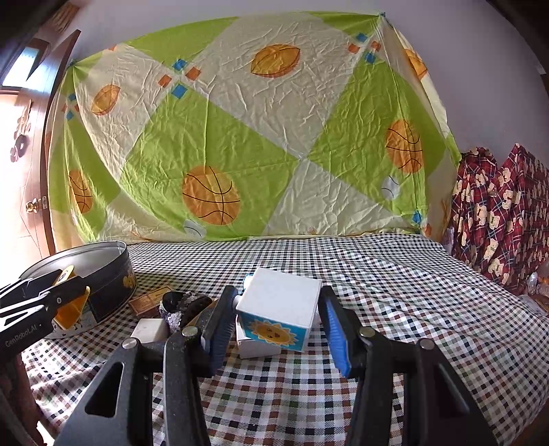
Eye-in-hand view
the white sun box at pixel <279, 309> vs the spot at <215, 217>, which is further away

The spot at <215, 217>.

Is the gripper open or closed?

partly open, around a box

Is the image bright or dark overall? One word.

Bright

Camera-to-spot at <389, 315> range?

About 21.9 cm.

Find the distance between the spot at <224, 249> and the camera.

About 50.2 cm.

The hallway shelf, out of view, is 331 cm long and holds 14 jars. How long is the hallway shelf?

331 cm

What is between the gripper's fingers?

a white and blue box

